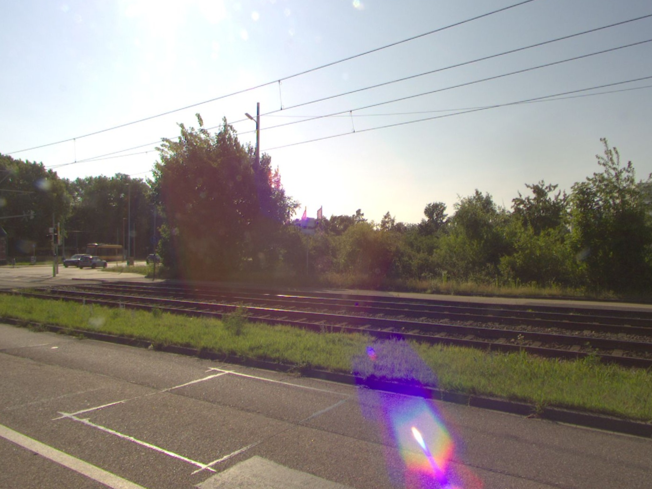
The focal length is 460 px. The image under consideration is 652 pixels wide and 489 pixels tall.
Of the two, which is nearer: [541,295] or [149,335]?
[149,335]

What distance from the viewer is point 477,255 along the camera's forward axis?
2360cm

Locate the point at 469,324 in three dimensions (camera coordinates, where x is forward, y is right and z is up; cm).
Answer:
(1092, 339, -184)

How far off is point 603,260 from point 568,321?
812 centimetres

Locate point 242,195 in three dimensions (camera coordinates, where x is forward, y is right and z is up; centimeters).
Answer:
(2993, -539, 306)

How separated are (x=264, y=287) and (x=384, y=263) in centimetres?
651

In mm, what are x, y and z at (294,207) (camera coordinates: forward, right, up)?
(30182, -2056, 2306)

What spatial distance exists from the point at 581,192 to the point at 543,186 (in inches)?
852

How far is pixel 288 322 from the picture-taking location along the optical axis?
1105 centimetres

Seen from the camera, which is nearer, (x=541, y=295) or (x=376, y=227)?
(x=541, y=295)

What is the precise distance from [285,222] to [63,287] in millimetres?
13554

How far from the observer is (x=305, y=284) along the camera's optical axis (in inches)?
1006

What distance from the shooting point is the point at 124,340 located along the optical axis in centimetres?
850

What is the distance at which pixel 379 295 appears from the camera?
62.1ft

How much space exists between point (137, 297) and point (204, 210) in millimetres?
12829

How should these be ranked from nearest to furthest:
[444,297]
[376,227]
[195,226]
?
[444,297] → [376,227] → [195,226]

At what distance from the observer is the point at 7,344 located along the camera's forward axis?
26.6 ft

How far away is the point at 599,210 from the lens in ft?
60.4

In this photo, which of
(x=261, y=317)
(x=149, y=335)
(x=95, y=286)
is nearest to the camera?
(x=149, y=335)

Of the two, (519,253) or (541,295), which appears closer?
(541,295)

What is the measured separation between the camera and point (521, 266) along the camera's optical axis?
819 inches

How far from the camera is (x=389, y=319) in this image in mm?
12072

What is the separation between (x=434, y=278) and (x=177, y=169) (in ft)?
66.2
